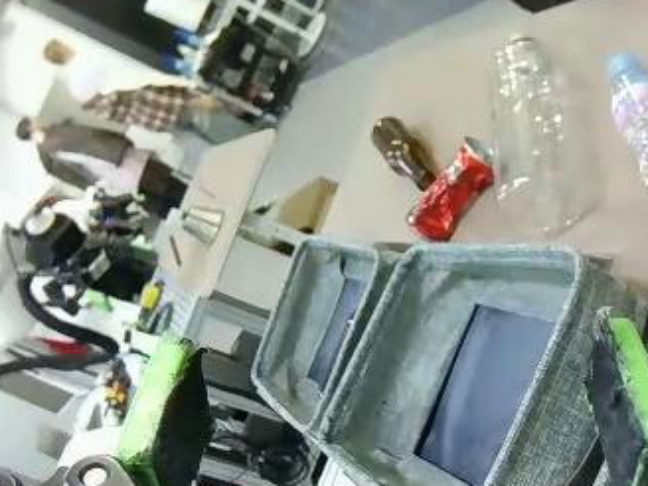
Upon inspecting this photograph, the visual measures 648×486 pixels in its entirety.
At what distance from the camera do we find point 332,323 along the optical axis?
100.9cm

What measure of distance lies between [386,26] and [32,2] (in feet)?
10.222

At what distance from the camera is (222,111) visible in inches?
184.23

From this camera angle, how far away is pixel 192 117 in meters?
4.642

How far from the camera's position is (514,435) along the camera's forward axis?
0.440 metres

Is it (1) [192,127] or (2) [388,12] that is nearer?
(2) [388,12]

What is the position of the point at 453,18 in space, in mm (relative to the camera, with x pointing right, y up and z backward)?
(589, 1025, -3153)

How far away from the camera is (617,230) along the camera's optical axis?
1.875 ft

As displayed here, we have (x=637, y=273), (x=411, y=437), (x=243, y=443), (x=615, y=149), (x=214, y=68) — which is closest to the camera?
(x=637, y=273)

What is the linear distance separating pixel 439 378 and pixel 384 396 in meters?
0.060

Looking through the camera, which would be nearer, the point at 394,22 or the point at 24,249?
the point at 24,249

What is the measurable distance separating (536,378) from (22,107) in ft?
17.553

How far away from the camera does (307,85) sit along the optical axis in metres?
4.814

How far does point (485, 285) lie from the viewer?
70.0 centimetres

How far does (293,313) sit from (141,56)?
15.989 ft

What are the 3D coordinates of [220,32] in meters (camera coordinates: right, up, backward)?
(-0.707, 1.395, -4.647)

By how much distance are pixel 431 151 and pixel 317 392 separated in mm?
363

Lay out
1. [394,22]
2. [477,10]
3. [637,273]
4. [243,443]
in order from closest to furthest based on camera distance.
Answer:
[637,273] → [243,443] → [477,10] → [394,22]

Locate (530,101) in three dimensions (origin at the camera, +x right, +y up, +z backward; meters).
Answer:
(0.227, 0.154, -0.760)

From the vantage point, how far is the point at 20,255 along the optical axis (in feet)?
2.976

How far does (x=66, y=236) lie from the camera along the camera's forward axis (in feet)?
2.965

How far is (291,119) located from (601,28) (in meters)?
4.250

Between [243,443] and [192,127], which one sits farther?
[192,127]
